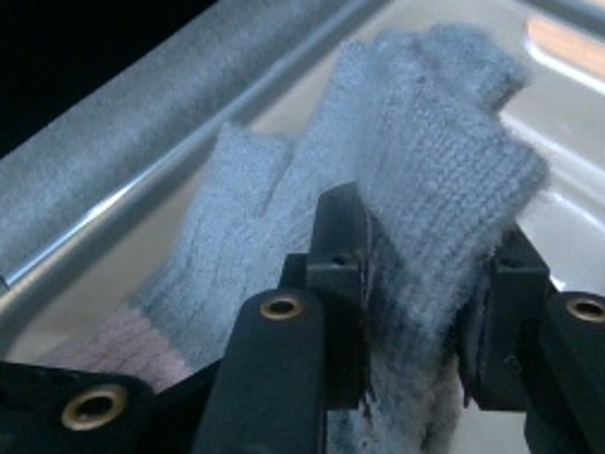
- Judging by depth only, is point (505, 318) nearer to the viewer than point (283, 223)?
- yes
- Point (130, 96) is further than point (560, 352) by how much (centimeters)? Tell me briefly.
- By about 115.9 cm.
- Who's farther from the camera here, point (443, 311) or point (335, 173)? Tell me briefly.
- Point (335, 173) is further away.
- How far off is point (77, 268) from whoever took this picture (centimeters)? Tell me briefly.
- Somewhere near 21.2 cm.
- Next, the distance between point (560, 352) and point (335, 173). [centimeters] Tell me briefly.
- It comes to 8.5 cm.
